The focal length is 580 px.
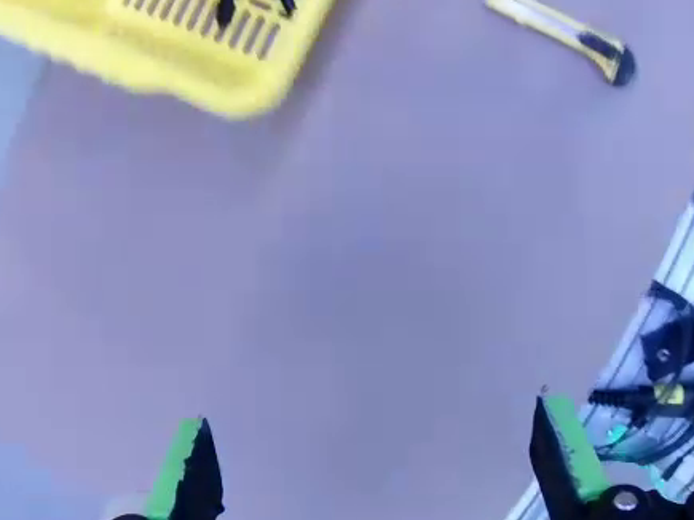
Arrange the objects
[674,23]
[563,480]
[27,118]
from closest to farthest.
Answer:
[563,480], [674,23], [27,118]

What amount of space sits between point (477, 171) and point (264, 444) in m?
0.309

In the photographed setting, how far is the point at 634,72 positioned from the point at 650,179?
0.310ft

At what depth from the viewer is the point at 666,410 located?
610mm

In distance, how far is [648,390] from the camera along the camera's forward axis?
61.6cm

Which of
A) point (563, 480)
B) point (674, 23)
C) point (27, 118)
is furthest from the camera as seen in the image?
point (27, 118)

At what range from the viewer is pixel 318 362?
0.499 m

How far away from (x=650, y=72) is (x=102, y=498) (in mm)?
676

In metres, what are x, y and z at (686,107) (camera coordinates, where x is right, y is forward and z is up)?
(0.308, 0.447, 0.135)

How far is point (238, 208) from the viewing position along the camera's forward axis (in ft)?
1.578

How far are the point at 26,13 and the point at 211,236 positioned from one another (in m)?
0.249

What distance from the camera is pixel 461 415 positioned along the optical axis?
19.71 inches

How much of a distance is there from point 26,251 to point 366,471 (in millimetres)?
385

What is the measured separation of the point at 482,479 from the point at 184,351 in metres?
0.302

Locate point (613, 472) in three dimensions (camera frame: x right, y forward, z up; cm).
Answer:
(32.2, 61.5, -25.7)

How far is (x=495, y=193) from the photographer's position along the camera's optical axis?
46.9cm

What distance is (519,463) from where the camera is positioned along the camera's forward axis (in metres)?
0.506

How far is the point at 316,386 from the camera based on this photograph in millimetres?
502

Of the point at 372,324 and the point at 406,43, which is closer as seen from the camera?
the point at 406,43

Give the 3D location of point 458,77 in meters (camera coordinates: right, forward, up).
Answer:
(0.093, 0.454, 0.150)

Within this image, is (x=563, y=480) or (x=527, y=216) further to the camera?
(x=527, y=216)

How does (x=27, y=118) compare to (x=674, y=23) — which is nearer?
(x=674, y=23)

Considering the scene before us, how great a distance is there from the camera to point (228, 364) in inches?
19.82
